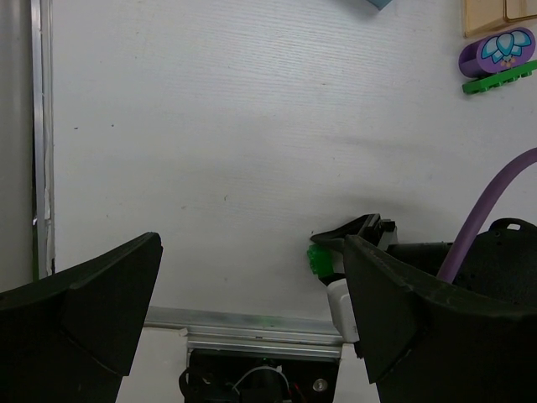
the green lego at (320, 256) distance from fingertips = 10 inches
